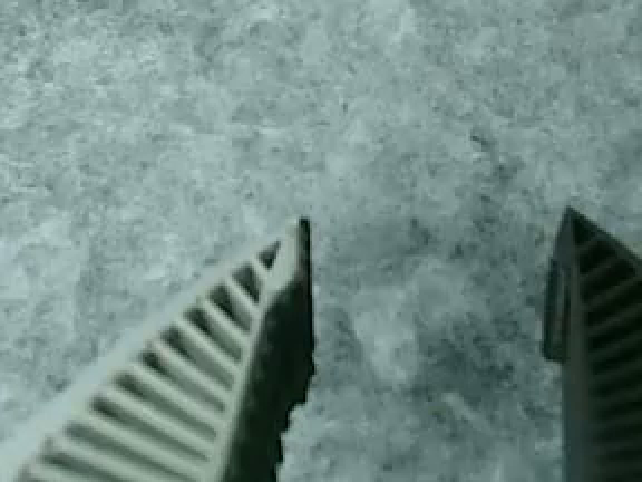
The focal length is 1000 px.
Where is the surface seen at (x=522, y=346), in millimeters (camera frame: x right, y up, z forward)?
(28, -15, 141)

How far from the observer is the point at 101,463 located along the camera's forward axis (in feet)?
0.305

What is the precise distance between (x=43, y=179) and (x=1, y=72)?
0.018 m

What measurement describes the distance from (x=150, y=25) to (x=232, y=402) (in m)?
0.073

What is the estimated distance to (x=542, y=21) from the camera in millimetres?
145

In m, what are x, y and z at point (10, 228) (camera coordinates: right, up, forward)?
(-0.045, 0.002, 0.152)

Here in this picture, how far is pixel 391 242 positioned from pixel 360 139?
16mm

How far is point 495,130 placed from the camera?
0.474 ft

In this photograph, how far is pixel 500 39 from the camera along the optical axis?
0.479ft

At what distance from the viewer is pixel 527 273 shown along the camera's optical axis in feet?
0.466

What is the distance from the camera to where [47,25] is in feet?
0.507

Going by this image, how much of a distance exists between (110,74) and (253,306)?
0.056 metres

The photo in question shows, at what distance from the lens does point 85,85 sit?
153 mm

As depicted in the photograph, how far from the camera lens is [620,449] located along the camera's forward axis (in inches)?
3.67

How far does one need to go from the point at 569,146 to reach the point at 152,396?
72 mm

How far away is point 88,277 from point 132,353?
0.046m

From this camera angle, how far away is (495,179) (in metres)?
0.144

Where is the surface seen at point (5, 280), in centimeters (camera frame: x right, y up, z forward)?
(-4.5, -0.5, 15.1)
